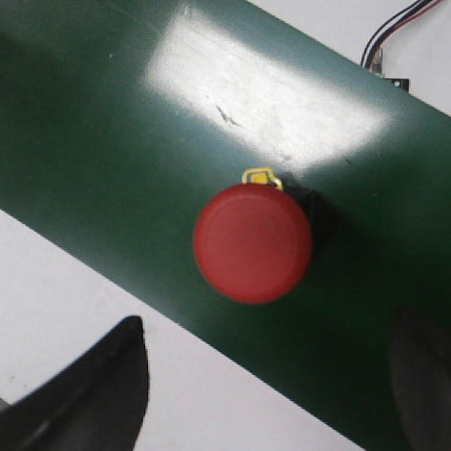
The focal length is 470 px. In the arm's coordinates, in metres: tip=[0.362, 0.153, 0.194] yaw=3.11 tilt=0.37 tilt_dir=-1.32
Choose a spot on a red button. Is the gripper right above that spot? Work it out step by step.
Red button: at (252, 235)
Spot straight below the gripper: (300, 287)
Offset right in the image ≈ -0.009 m
Offset up in the image ≈ 0.028 m
Image right, in the arm's axes = (cos(yaw), sin(yaw)) = (cos(3.11), sin(3.11)) = (-1.000, 0.032)
Image up, in the arm's axes = (-sin(yaw), cos(yaw)) = (-0.032, -1.000)
Move = offset right × image right + offset up × image up = -0.009 × (-1.000, 0.032) + 0.028 × (-0.032, -1.000) = (0.008, -0.028) m
Goal = tip + move = (0.362, 0.153) + (0.008, -0.028) = (0.370, 0.125) m
Length of the move = √(0.008² + (-0.028)²) = 0.029 m
Lined up (within 0.02 m)? 0.029 ≥ 0.02, so no
